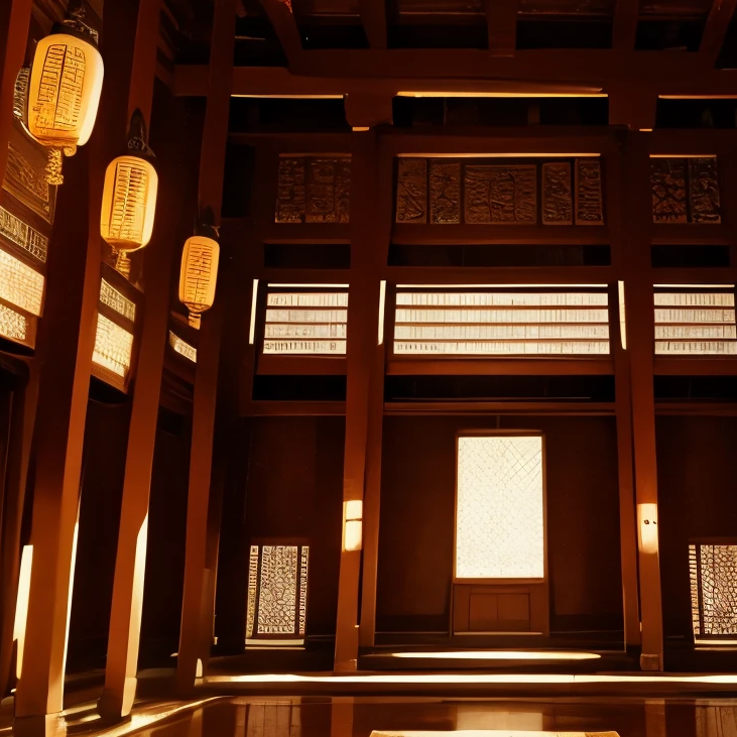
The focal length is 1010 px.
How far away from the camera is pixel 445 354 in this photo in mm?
8322

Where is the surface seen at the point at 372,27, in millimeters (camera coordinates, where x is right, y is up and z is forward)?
(34, 2421, 7091)

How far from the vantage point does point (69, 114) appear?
4535 mm

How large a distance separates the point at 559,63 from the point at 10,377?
13.7 feet

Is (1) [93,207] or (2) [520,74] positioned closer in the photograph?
(1) [93,207]

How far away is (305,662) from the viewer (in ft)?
26.4

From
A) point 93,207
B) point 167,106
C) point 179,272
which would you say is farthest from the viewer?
point 167,106

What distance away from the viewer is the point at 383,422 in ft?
27.8

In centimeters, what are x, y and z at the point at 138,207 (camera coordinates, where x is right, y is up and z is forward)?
(-114, 82, 525)

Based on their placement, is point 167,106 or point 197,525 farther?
point 167,106

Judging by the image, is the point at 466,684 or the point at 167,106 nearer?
the point at 466,684

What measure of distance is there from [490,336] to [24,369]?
3.69 m

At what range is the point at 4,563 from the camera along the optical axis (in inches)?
239

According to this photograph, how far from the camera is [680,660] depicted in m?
7.70

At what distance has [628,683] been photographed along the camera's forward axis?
648 cm

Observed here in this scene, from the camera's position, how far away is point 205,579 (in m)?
6.86

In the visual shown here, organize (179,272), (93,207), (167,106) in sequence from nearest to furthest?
1. (93,207)
2. (179,272)
3. (167,106)

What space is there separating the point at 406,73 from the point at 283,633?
4.45m

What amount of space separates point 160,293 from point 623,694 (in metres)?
3.81

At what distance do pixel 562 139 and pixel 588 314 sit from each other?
146cm

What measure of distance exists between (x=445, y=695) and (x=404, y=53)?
4.39 metres

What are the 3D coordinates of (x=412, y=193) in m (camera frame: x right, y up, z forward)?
(0.39, 1.50, 8.58)

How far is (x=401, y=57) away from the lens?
7233 millimetres
